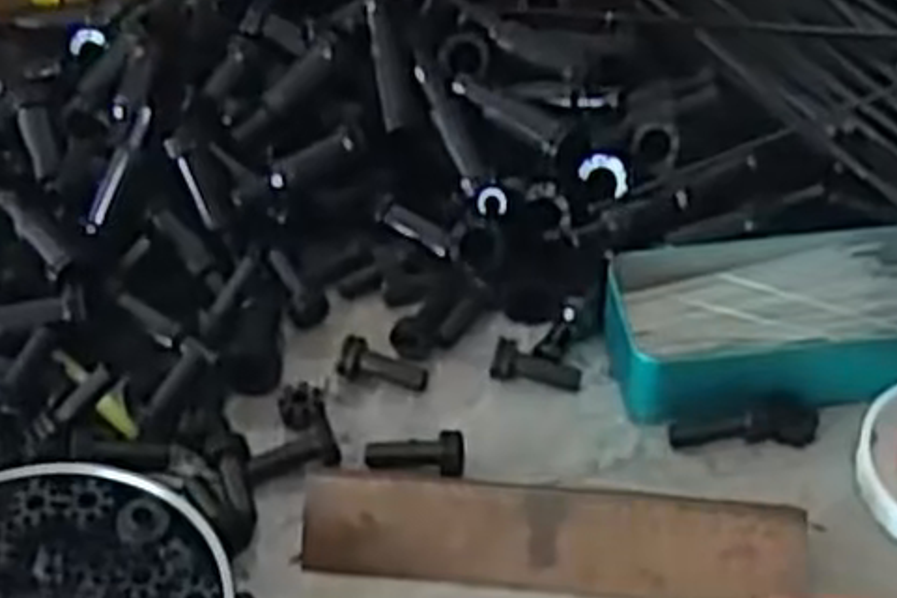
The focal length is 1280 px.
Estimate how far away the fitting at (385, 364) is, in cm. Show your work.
Edge pixels: (339, 352), (427, 387)
Real size ~ 4.0 cm
Apparent size = sqrt((427 - 339)**2 + (387 - 352)**2) = 95 px
Distance = focal length * real size / apparent size = 1280 * 4.0 / 95 = 53.9 cm
